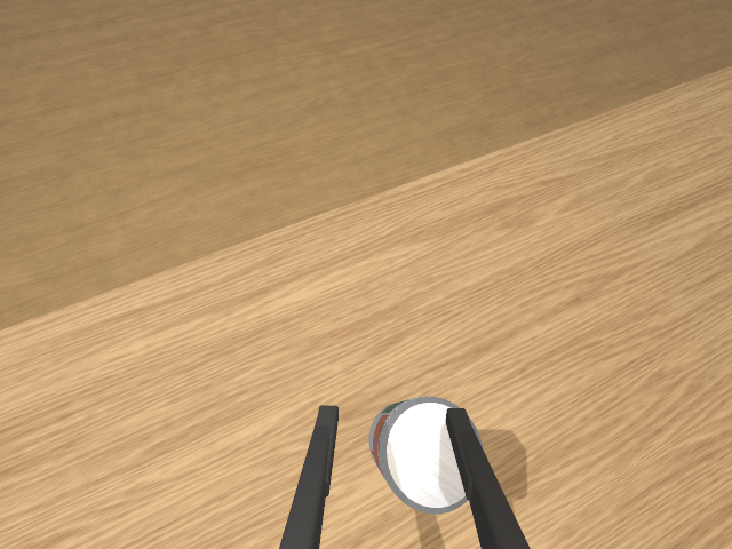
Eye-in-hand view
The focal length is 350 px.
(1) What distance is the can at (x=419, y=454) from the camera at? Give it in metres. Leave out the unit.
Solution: 0.214
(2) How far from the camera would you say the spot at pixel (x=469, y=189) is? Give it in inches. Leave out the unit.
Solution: 17.3
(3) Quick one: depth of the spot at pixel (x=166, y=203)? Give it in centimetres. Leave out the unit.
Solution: 117.2
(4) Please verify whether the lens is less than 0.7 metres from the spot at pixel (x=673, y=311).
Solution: yes
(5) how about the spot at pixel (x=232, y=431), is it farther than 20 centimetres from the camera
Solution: yes
